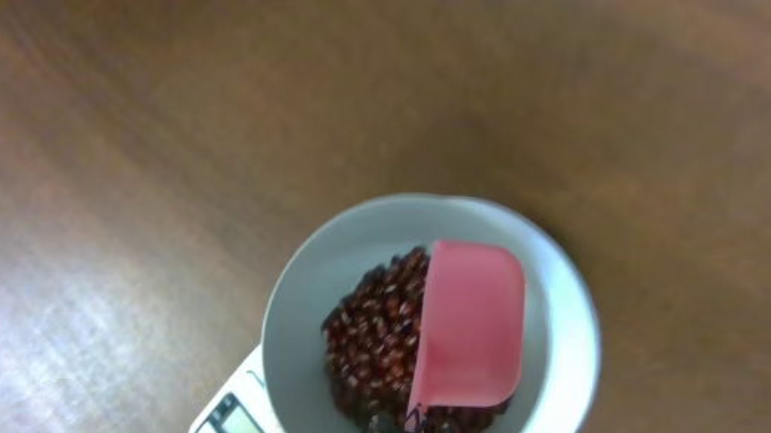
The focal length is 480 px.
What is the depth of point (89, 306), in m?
0.339
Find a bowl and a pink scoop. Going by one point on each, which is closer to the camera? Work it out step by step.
Bowl: pixel (399, 222), depth ≈ 22.1 cm
Pink scoop: pixel (467, 371), depth ≈ 10.3 cm
Depths: 10.3 < 22.1
Closer to the camera: pink scoop
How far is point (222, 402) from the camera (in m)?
0.274
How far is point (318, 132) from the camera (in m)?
0.333
